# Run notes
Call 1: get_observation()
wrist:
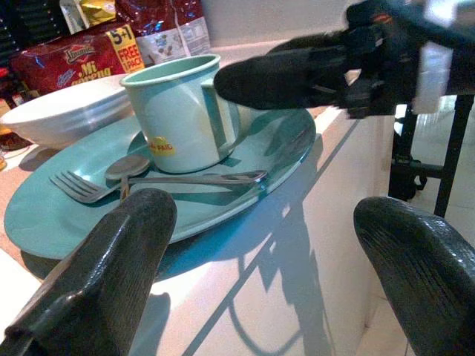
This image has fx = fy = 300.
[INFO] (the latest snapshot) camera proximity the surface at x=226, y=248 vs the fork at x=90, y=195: the surface at x=226, y=248
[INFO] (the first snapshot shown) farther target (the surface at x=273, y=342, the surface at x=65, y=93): the surface at x=65, y=93
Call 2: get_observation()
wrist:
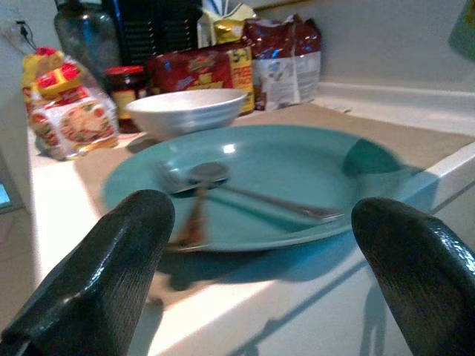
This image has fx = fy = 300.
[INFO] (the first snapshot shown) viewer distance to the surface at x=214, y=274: 17 cm
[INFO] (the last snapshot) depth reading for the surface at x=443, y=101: 47 cm
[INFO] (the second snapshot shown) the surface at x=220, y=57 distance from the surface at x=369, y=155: 35 cm
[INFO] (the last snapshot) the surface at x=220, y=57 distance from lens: 52 cm
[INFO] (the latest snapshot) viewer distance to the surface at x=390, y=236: 8 cm
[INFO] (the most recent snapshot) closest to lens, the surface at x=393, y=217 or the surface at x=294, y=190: the surface at x=393, y=217
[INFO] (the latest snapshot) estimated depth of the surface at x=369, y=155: 26 cm
